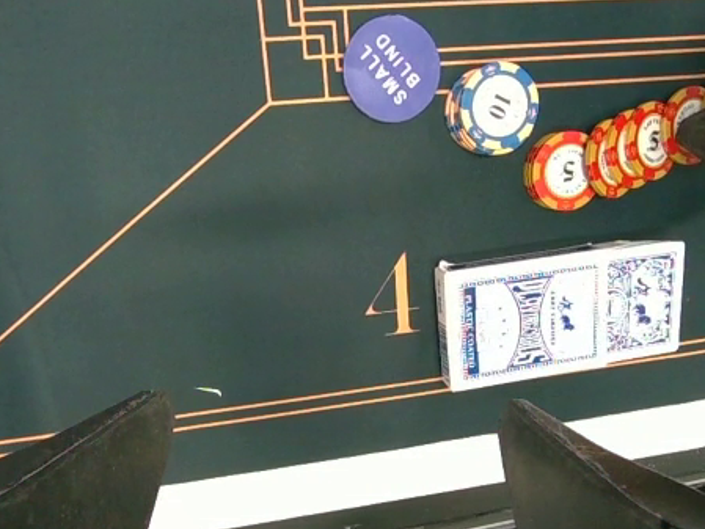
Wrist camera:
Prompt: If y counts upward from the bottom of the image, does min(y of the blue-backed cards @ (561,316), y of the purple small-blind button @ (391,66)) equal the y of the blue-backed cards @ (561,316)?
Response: Yes.

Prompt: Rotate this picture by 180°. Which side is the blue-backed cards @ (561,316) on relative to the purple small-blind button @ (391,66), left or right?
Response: Left.

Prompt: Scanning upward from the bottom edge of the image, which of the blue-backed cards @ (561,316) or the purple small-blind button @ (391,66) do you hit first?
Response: The blue-backed cards.

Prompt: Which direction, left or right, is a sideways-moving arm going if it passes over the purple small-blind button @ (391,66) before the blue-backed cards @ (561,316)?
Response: Right.

